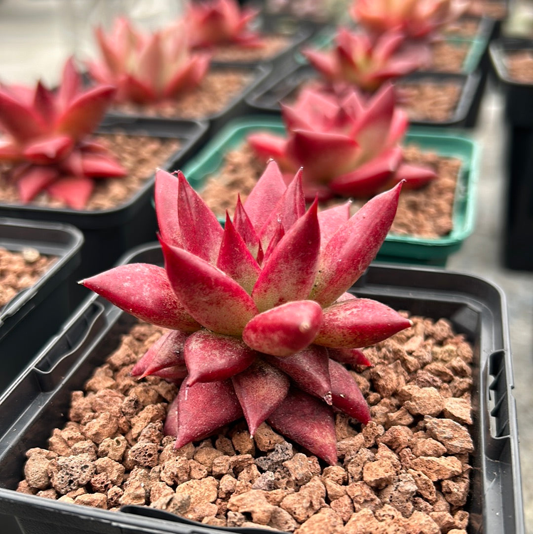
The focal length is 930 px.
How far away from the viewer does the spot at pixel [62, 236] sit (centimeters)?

22.7 centimetres from the camera.

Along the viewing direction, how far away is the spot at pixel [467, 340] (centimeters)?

Approximately 20.2 centimetres.

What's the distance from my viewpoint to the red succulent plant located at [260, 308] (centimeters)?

Looks like 17.0 centimetres.

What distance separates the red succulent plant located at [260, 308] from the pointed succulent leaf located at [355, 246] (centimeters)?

2.1 centimetres or so.

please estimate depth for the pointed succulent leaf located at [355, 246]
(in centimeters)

I'd say 17.1 centimetres.

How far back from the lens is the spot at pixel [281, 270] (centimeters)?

Close to 16.6 centimetres.

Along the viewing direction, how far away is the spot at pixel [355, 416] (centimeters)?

The spot at pixel [355, 416] sits about 17.6 centimetres away.

